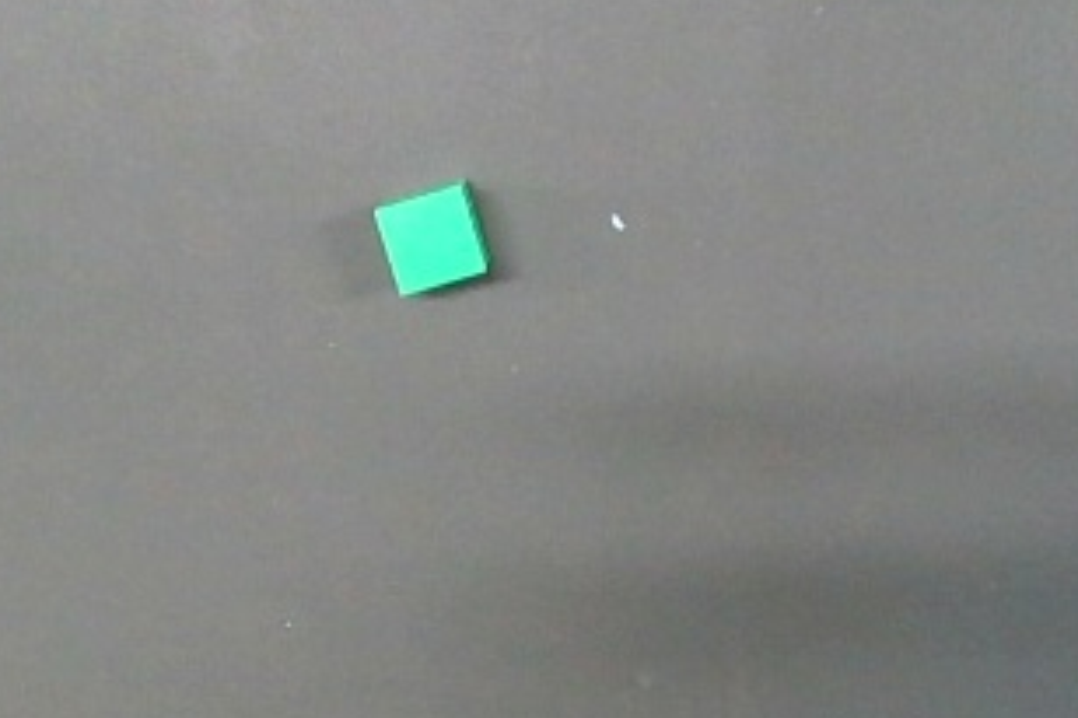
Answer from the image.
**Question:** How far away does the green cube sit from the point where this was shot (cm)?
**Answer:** 53.3

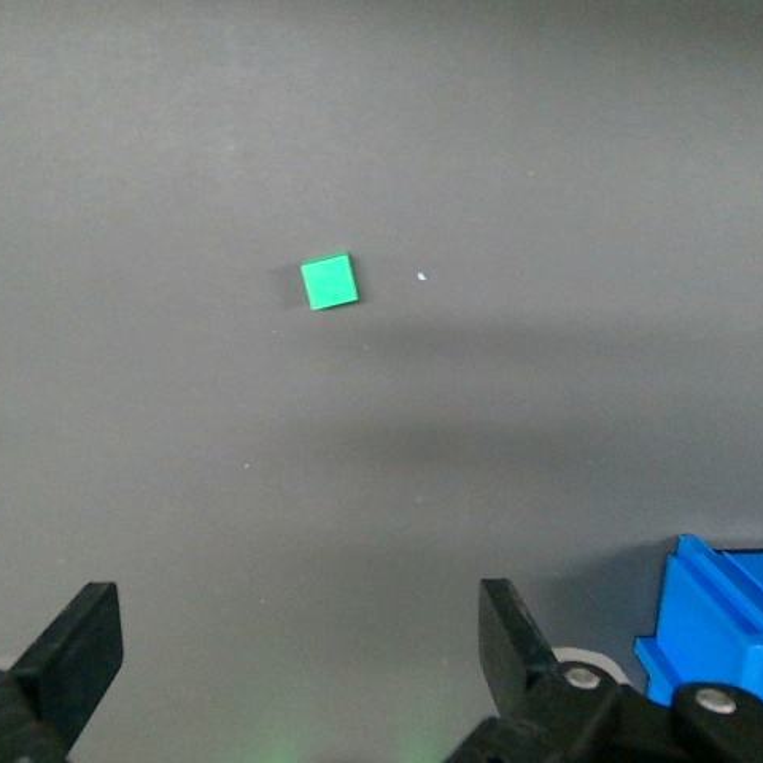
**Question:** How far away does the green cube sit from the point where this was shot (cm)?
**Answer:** 48.1

